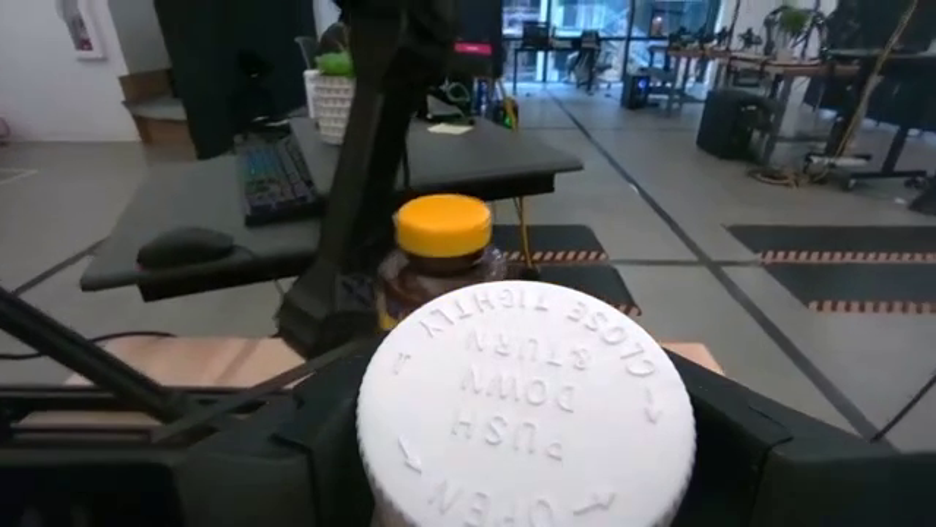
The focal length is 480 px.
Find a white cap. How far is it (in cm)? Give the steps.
Pixel: (528, 423)
Opposite edges: (359, 404), (689, 404)
Size in the image = 689 − 359 = 330 px
Physical size ≈ 4.9 cm
Depth = focal length × physical size / size in the image = 480 × 4.9 / 330 = 7.1 cm
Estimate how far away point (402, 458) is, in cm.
6.6
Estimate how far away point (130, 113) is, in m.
4.86
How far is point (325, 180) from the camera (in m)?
0.76
